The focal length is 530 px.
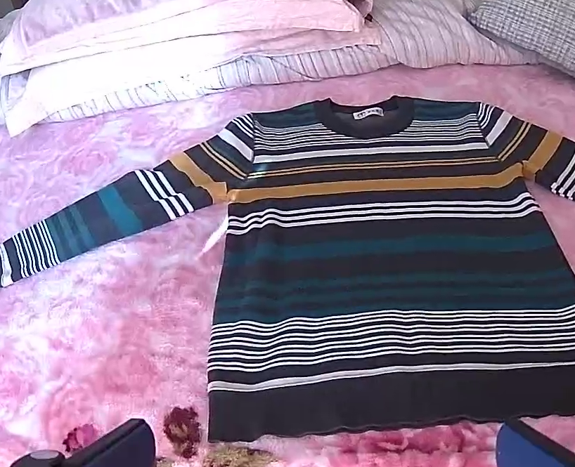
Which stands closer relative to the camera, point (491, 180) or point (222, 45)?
point (491, 180)

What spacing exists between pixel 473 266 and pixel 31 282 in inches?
24.67

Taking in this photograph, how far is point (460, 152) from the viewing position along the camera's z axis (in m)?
0.816

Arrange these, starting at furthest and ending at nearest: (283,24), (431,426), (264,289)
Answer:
(283,24) → (264,289) → (431,426)

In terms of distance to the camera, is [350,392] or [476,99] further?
[476,99]

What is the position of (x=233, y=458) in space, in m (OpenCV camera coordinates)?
(-0.057, 0.221, 0.490)

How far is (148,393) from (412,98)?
2.258ft

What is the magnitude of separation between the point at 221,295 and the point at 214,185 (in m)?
0.228

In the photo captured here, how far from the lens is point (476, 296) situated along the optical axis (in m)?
0.604

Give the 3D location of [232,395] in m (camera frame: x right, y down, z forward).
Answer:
(-0.060, 0.170, 0.540)

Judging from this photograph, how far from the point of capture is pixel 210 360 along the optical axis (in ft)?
1.891

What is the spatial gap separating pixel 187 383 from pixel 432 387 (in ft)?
0.879

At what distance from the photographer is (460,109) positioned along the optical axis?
0.901m

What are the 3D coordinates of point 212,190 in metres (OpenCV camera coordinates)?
(-0.115, -0.067, 0.809)

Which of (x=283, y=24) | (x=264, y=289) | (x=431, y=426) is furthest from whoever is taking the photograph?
(x=283, y=24)

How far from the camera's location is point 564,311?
0.572 m

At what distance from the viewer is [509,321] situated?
57.3 cm

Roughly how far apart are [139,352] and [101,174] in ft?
1.376

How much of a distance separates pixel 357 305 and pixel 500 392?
195 millimetres

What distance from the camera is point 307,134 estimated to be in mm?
880

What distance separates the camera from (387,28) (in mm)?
969

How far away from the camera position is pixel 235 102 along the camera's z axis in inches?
39.72

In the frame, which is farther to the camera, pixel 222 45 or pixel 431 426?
pixel 222 45
